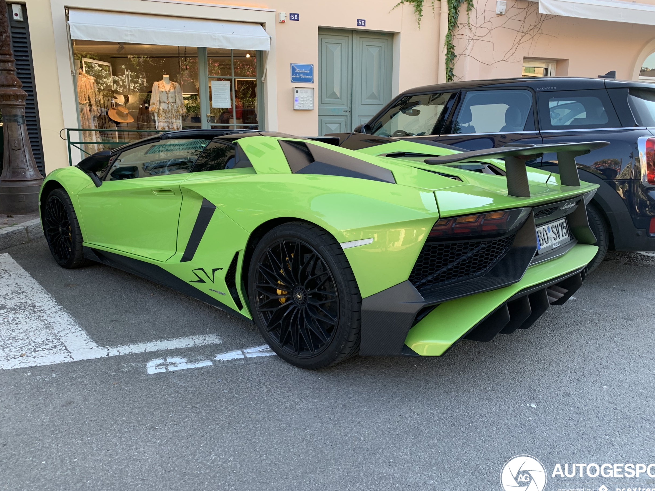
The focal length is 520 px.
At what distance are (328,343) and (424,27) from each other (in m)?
9.64

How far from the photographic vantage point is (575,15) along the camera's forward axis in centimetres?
991

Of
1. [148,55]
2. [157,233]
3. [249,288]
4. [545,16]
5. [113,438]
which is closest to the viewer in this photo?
[113,438]

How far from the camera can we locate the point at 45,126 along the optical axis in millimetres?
8654

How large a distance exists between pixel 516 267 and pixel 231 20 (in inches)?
328

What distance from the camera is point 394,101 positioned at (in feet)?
18.7

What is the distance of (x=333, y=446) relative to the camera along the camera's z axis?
211 cm

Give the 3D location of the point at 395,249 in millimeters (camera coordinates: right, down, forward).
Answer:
(292, 19, 2213)

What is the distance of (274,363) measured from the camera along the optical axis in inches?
111

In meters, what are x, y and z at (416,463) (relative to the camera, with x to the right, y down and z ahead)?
(0.35, 0.85, 2.00)

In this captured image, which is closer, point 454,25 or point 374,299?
point 374,299

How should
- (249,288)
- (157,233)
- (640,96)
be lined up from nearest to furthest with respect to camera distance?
(249,288) < (157,233) < (640,96)

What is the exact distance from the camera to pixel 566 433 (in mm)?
2192

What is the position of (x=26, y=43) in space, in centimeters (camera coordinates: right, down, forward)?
(-484, -326, 836)

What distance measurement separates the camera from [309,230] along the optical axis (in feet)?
8.06

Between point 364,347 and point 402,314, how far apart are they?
0.27 metres

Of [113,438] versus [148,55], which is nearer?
[113,438]

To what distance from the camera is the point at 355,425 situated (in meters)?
2.26

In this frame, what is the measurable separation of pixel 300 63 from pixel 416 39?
2.59 meters

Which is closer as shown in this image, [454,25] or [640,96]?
[640,96]

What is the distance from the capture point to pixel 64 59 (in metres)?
8.48

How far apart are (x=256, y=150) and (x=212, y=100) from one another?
286 inches

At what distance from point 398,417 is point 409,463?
0.33 m
